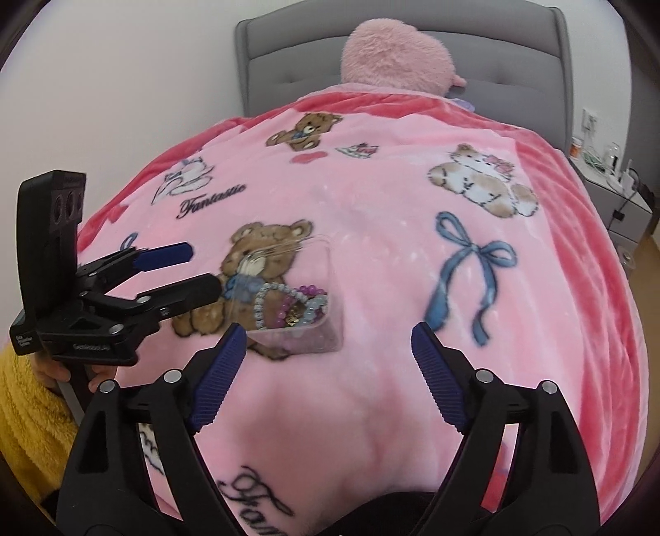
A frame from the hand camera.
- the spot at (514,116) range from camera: 61 centimeters.
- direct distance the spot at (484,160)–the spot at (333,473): 62 centimeters.
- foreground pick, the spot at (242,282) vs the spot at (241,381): The spot at (241,381).
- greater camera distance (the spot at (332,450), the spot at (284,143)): The spot at (284,143).
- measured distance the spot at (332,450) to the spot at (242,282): 23 centimeters.
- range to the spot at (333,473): 15 centimeters.
